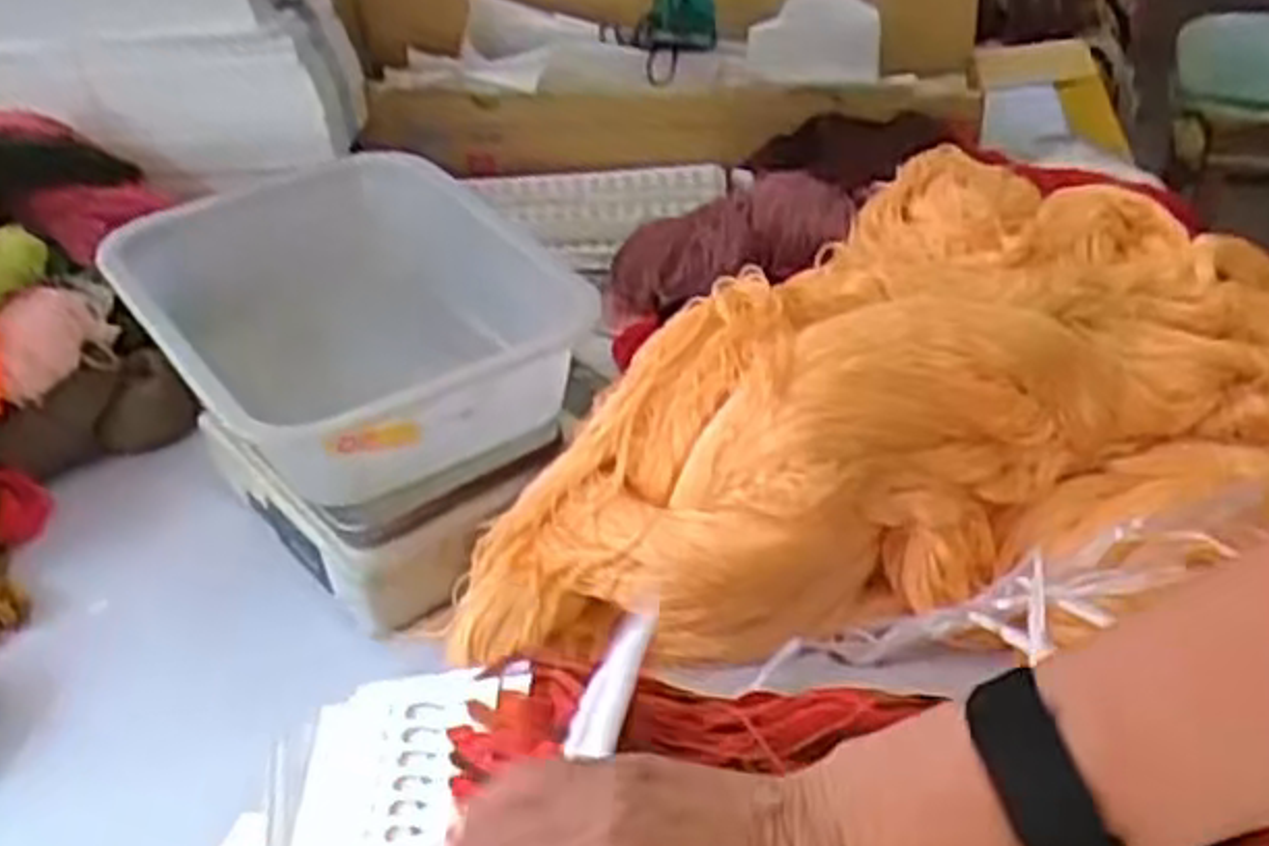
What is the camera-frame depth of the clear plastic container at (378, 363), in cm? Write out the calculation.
Edges: (102, 242), (452, 591)
Physical size across the view ~ 29.4 cm
Size in the image = sqrt((452 - 102)**2 + (591 - 242)**2) = 494 px
Focal length ~ 1340 px
Depth = focal length * physical size / size in the image = 1340 * 29.4 / 494 = 79.7 cm
